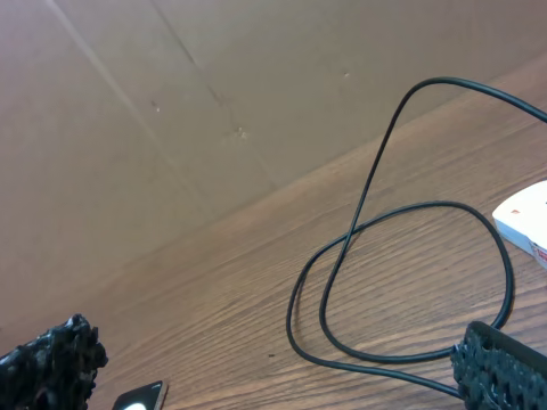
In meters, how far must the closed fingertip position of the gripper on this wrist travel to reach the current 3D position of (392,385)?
0.205

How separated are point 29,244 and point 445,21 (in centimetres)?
88.0

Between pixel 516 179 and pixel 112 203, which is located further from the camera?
pixel 112 203

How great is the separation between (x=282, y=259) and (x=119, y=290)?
382mm

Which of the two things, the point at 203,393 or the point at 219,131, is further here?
the point at 219,131

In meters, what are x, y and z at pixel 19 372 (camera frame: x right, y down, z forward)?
(-0.046, 0.031, 0.068)

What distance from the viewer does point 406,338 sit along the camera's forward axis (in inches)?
11.07

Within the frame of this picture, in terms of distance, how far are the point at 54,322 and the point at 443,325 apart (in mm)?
769

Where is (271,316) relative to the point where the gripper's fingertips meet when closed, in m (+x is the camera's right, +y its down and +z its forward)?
(-0.004, 0.083, 0.299)

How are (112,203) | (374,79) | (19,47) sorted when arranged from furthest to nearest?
(112,203), (19,47), (374,79)

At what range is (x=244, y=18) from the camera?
53.5cm

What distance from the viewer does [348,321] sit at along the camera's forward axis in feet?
1.073

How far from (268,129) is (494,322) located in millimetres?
447

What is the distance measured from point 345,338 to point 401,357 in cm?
5.6

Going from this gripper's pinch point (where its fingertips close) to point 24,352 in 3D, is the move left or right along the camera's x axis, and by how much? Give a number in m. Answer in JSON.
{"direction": "left", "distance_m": 0.051}

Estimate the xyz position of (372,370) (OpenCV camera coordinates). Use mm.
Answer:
(69, 117, 258)

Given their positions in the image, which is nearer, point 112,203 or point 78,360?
point 78,360

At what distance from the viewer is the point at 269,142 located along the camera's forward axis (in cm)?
62.4

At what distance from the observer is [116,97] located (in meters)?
0.615

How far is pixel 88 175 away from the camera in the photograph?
695 mm

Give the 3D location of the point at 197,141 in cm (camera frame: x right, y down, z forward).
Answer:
(-12.9, -10.8, 63.8)

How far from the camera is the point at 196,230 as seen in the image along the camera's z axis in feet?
2.344

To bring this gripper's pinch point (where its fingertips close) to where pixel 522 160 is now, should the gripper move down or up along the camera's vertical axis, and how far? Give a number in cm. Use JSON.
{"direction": "up", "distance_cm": 8.0}

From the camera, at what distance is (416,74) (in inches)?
21.47

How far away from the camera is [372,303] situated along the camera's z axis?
12.92 inches

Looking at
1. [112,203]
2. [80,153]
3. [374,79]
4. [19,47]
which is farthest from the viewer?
[112,203]

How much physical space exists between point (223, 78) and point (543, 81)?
0.439 m
